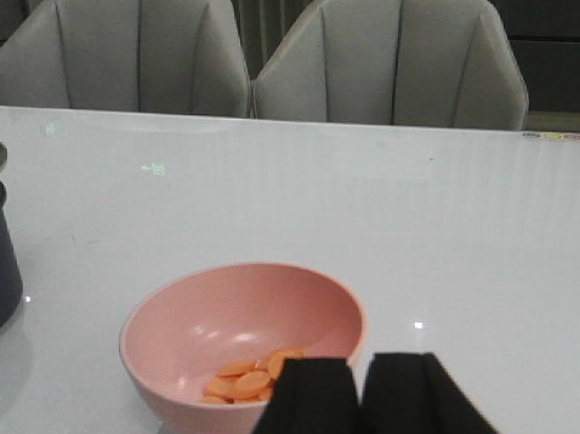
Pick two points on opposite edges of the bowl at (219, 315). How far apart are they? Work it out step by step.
Real span ≈ 13.2 cm
Edges: (147, 404), (325, 276)
Span in pixels = √((325 − 147)² + (404 − 276)²) = 219 px
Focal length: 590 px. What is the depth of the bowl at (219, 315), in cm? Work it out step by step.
Distance from the camera = focal length × real span ÷ span in pixels = 590 × 13.2 ÷ 219 = 35.6 cm
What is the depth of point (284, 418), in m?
0.094
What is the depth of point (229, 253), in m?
0.511
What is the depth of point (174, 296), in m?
0.368
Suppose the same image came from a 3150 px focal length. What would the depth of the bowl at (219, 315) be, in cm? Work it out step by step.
Distance from the camera = focal length × real span ÷ span in pixels = 3150 × 13.2 ÷ 219 = 189.9 cm
